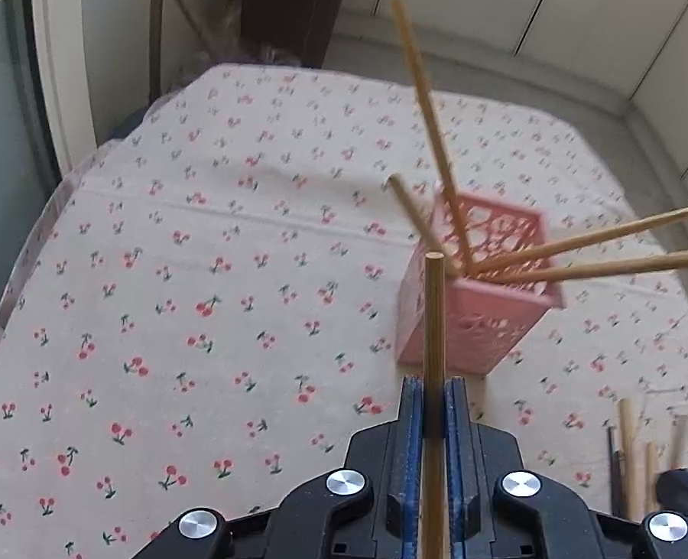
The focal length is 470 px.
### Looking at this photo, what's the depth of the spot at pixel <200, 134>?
42.7 cm

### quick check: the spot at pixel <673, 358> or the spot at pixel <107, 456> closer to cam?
The spot at pixel <107, 456>

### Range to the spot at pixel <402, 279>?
35.1 cm

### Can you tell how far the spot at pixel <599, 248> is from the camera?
42.5 cm

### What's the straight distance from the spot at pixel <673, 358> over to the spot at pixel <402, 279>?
26.6 cm

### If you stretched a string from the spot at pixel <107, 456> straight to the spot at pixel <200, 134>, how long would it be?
30.1 cm

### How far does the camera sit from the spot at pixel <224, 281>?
33.3 cm

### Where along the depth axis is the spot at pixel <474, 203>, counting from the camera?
28.3 cm

